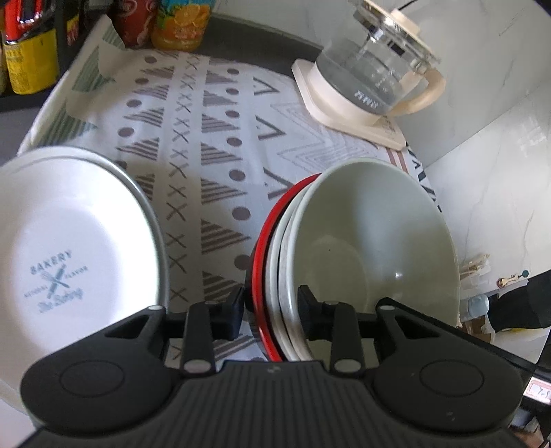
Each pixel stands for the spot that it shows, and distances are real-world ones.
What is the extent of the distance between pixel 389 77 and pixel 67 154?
38.5 centimetres

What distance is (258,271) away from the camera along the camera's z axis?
128 millimetres

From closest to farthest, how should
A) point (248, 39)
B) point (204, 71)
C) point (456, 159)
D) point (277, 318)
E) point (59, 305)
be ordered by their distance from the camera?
point (277, 318), point (59, 305), point (204, 71), point (248, 39), point (456, 159)

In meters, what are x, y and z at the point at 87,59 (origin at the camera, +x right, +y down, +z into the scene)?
(-0.218, -0.201, 0.190)

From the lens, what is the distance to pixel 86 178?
0.557 ft

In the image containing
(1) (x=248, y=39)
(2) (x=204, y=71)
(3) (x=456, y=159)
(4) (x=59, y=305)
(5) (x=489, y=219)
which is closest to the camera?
(4) (x=59, y=305)

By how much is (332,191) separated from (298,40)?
403mm

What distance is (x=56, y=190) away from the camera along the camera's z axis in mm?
163

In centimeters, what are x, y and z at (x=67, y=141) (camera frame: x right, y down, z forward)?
(-21.6, -9.4, 19.4)

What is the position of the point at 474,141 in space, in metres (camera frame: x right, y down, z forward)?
(0.813, -0.355, 0.745)

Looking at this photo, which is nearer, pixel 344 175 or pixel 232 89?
pixel 344 175

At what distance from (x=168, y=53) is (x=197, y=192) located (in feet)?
0.793

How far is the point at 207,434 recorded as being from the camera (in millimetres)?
38

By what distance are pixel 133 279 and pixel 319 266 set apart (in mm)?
145

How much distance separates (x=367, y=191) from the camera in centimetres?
18.1

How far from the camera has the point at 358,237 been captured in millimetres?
206

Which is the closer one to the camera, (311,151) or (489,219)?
(311,151)

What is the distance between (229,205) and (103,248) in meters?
0.127

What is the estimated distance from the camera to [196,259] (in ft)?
0.713

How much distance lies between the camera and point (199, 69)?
1.009 ft

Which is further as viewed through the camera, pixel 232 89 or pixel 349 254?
pixel 232 89

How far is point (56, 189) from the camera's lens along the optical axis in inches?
6.44

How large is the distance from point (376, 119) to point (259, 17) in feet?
0.925
